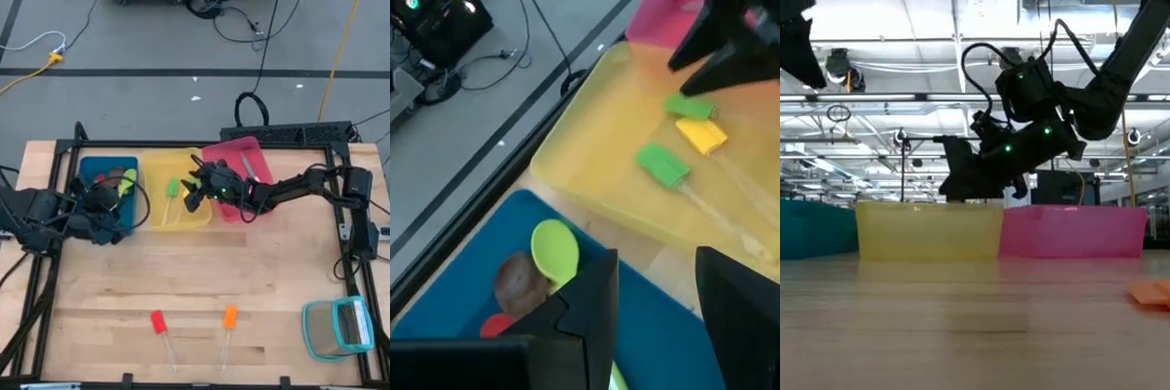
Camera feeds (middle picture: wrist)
### How much farther forward along the gripper's axis is the brown spoon at (x=520, y=279) than the fingertips? Measure in millimeters. Just the number.
205

### Along the approach direction, how far is the green spoon at (x=555, y=248) past the fingertips? Measure in millimeters. Just the number.
203

### Check: the brown spoon at (x=520, y=279) lies to the left of the end effector?
yes

### The green spoon at (x=555, y=248): left or right of the hand?
left

